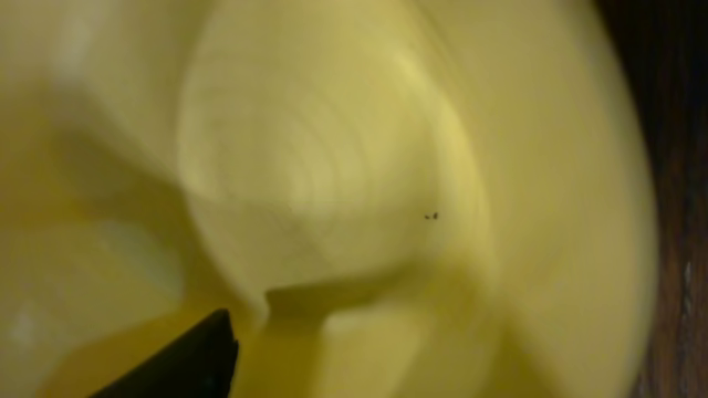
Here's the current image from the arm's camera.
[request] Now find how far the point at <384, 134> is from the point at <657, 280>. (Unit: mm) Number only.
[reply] 72
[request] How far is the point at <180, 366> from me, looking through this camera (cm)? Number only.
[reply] 6.6
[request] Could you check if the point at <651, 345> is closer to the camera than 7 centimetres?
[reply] no
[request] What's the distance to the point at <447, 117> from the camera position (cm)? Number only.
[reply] 7.5
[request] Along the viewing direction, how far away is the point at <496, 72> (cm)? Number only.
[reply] 6.9
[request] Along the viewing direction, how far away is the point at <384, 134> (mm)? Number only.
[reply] 79
